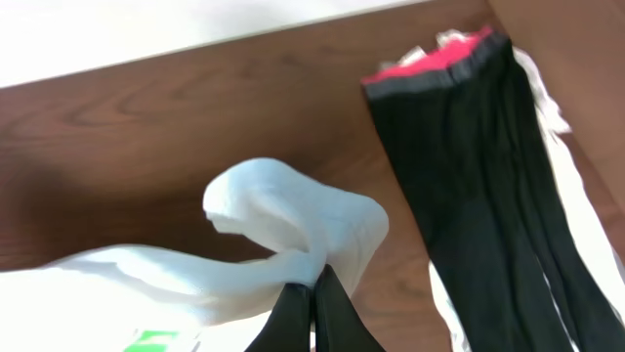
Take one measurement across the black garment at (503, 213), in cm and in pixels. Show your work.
Physical size ≈ 23.1 cm
Edges: (426, 245), (556, 192)
Size in pixels = √((556 - 426)² + (245 - 192)²) = 140 px
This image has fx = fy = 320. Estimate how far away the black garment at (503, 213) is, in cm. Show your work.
Depth = focal length × physical size / size in pixels = 320 × 23.1 / 140 = 52.8 cm
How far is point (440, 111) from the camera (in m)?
0.56
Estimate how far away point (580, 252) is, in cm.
48.0
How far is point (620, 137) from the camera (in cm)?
49.5
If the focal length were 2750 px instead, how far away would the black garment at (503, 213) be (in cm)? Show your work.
Depth = focal length × physical size / size in pixels = 2750 × 23.1 / 140 = 453.8 cm
